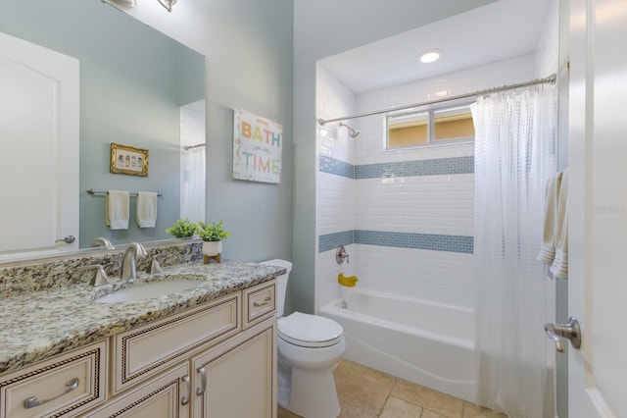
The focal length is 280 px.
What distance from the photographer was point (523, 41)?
1.99 m

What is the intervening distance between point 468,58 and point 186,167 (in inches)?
89.7

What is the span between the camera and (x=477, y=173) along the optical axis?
1.84 metres

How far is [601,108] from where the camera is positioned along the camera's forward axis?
515mm

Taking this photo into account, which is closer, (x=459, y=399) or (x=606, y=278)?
(x=606, y=278)

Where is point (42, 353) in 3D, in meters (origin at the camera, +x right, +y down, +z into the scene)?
(-0.60, 0.32, 0.61)

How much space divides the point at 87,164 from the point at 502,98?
232 cm

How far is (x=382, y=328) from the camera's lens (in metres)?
2.06

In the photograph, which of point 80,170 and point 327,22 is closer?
point 80,170

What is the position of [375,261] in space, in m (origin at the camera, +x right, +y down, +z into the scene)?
(0.64, 0.54, 2.84)

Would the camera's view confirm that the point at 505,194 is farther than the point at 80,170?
Yes

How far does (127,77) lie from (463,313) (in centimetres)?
283

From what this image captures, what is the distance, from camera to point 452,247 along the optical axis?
246cm

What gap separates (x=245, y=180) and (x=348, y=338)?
4.84ft

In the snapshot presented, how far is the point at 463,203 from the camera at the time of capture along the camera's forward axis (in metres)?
2.40

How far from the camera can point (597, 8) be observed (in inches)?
21.1

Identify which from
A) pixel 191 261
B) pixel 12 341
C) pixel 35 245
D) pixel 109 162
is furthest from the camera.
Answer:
pixel 191 261

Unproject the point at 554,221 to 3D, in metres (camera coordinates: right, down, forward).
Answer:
(1.11, 0.06, 1.27)

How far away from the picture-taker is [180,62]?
1.54 metres

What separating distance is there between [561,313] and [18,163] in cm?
248

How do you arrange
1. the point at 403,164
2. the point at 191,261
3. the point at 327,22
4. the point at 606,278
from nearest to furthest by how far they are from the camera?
the point at 606,278 < the point at 191,261 < the point at 327,22 < the point at 403,164

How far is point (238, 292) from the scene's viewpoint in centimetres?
116

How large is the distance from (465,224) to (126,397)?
2493 millimetres
